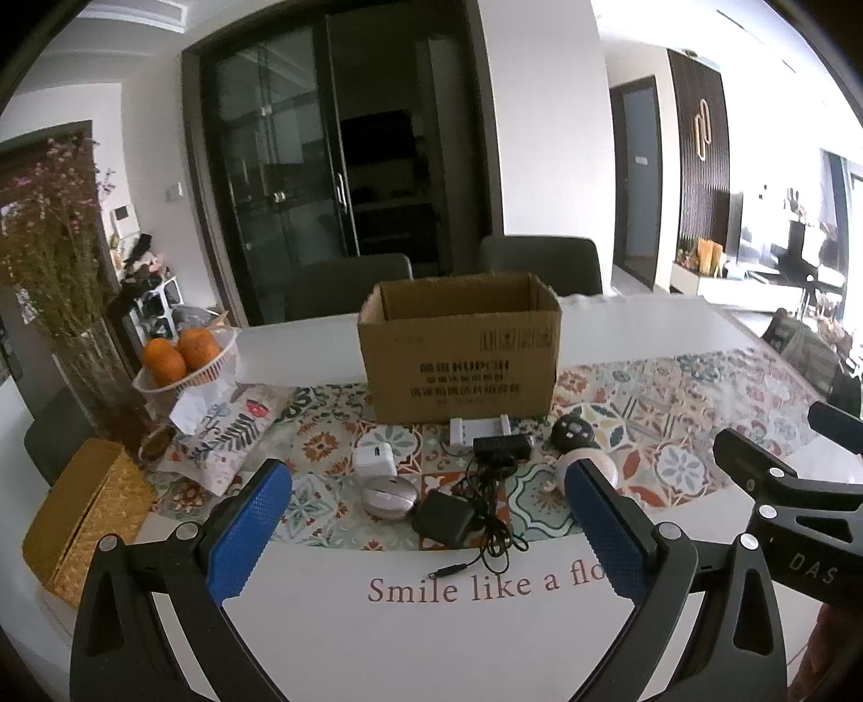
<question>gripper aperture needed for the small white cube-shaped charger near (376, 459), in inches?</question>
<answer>About 1.8 inches.</answer>
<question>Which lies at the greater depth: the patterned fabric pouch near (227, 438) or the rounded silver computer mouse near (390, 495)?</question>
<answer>The patterned fabric pouch.</answer>
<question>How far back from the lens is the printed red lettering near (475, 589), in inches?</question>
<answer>About 9.7 inches.</answer>
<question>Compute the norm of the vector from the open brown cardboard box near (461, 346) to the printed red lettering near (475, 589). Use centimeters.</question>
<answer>About 24.9 centimeters.</answer>
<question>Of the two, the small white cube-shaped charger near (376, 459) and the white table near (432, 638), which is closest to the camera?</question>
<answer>The white table.</answer>
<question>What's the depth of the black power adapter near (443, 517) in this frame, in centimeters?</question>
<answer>About 28.7 centimeters.</answer>
